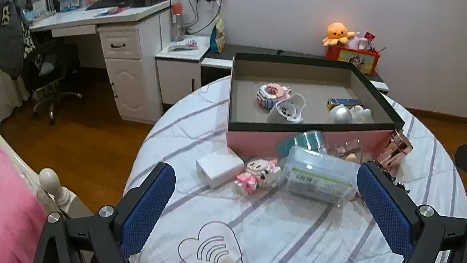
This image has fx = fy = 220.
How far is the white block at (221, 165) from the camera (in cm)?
27.4
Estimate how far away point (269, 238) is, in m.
0.20
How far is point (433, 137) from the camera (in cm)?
37.1
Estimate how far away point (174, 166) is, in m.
0.26
